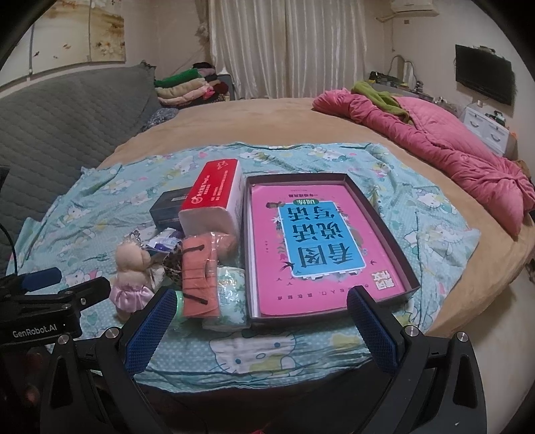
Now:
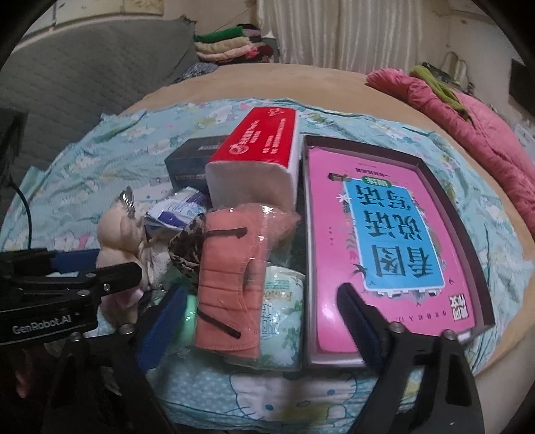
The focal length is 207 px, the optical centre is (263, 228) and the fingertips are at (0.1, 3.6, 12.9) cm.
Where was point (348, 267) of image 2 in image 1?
[279, 264]
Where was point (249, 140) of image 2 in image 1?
[203, 192]
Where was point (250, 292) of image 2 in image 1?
[209, 277]
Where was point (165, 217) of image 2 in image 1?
[158, 247]
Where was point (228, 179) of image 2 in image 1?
[192, 219]
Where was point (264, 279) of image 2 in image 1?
[216, 270]
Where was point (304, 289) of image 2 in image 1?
[245, 278]
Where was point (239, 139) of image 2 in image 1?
[197, 192]
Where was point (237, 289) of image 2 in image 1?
[202, 277]
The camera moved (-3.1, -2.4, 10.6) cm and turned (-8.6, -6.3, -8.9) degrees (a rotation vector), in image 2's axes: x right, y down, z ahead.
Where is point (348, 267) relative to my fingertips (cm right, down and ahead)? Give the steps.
In image 1: (279, 264)
Lens distortion: too large to triangulate
Estimated depth ~ 18.3 cm
Right of the camera ~ 8.1 cm
Down from the camera ~ 3.7 cm
Offset = (right, down, depth) - fingertips = (8.1, 3.7, 18.3) - (0.1, 3.6, 12.9) = (8.0, 0.1, 5.4) cm
Between the fingers? no
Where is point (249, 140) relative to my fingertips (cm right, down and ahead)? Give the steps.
In image 1: (203, 192)
Lens distortion: too large to triangulate
Estimated depth ~ 18.2 cm
Right of the camera ~ -1.3 cm
Down from the camera ~ -8.3 cm
Offset = (right, down, depth) - fingertips = (-1.3, -8.3, 18.2) - (0.1, 3.6, 12.9) = (-1.4, -11.9, 5.3) cm
Between the fingers? no
